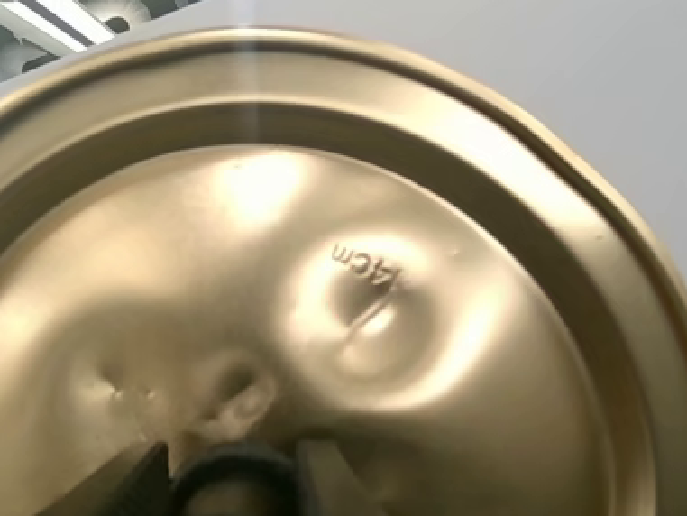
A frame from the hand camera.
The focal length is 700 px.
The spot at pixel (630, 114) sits 13.2 inches from the camera.
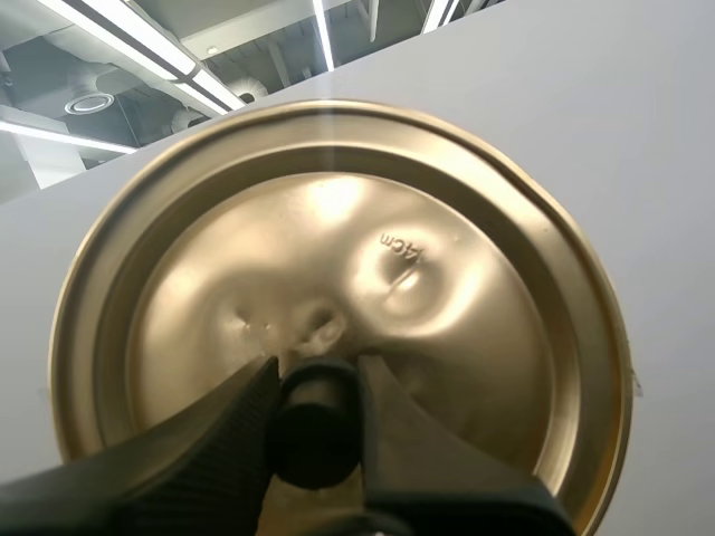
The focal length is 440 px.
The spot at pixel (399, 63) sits 13.0 inches from the camera.
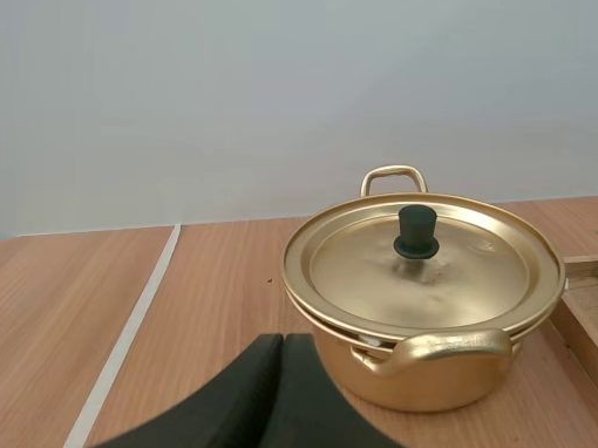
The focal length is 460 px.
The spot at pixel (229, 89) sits 17.2 inches from the camera.
